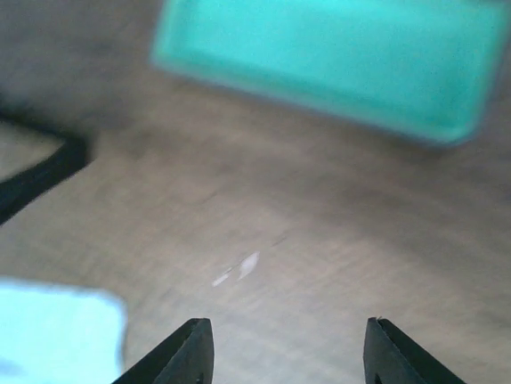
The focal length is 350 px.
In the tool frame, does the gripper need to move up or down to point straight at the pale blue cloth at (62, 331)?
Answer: down
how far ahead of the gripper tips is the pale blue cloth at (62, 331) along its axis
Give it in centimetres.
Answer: 8.0 centimeters
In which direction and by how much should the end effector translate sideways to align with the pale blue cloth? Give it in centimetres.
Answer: left: 13.2 centimeters
